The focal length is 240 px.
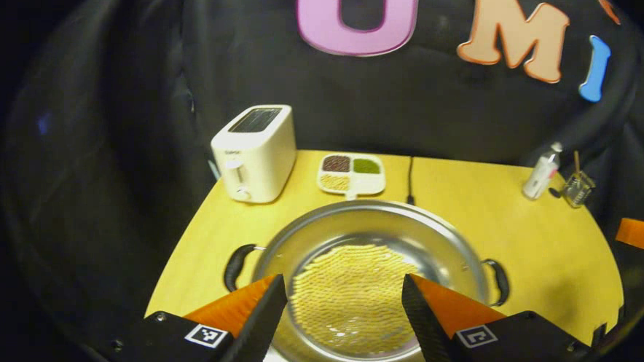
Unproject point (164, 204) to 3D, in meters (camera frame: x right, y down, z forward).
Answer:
(-0.477, 0.078, 0.581)

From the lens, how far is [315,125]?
1.942 ft

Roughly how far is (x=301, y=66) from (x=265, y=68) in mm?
95

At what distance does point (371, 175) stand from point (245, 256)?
0.340 metres

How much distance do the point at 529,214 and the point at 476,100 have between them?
1.153 feet

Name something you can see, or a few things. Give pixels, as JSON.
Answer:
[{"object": "steel pot", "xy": [373, 257]}]

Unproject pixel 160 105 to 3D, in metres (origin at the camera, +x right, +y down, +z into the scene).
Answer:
(-0.454, -0.232, 0.501)

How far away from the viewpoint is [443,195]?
48.4 cm

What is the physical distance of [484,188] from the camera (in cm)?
49.3

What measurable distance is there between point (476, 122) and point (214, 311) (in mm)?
645

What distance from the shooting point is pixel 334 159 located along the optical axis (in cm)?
59.3

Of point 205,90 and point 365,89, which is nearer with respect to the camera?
point 365,89

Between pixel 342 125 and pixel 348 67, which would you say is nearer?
pixel 348 67

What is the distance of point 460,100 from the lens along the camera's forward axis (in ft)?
1.488

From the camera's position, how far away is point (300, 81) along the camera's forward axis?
0.515 m

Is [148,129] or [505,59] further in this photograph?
[148,129]

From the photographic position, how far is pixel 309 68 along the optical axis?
19.17 inches

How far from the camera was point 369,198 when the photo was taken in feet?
1.604
